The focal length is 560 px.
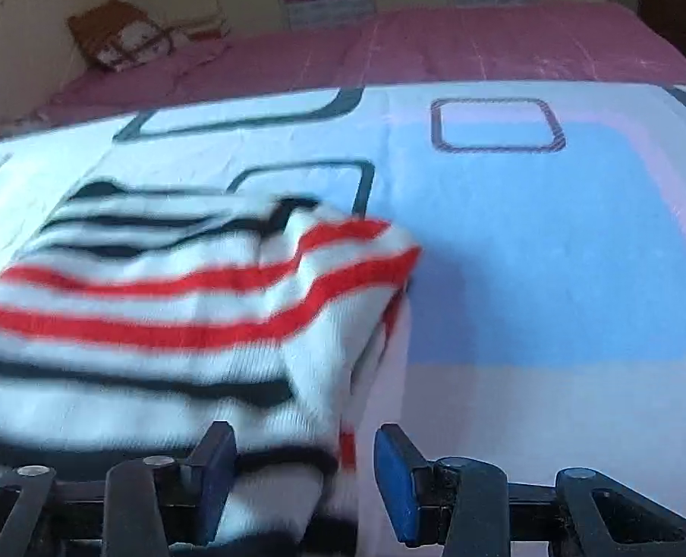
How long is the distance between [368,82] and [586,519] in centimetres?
127.3

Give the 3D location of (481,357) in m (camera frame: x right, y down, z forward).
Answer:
(0.062, 0.035, 0.248)

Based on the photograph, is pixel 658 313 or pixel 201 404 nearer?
pixel 201 404

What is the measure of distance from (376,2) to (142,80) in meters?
1.220

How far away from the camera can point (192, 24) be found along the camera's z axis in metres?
2.370

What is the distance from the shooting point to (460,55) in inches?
51.62

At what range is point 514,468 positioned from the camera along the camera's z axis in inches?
7.88

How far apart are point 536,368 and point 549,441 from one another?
4.0cm

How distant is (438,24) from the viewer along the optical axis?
160.1 centimetres

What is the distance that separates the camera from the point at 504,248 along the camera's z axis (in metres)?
0.311

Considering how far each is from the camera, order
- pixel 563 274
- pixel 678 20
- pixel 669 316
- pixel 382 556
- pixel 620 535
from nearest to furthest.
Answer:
pixel 620 535, pixel 382 556, pixel 669 316, pixel 563 274, pixel 678 20

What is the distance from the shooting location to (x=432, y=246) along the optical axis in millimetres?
322

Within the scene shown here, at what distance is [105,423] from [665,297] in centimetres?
26.7

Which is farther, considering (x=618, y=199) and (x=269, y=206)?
(x=618, y=199)

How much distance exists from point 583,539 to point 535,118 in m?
0.444

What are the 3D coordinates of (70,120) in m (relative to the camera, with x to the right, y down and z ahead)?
(-0.722, -0.433, 1.355)

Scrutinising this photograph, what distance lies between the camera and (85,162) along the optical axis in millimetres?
497

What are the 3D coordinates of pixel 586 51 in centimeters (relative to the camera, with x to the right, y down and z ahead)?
(64.2, -59.6, 130.3)

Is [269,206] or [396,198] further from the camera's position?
[396,198]

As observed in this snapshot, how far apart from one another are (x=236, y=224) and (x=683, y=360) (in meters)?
0.231

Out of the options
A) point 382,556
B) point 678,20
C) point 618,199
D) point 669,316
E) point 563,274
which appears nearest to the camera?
point 382,556

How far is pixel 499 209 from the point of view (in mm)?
344

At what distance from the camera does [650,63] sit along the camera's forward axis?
3.967 feet
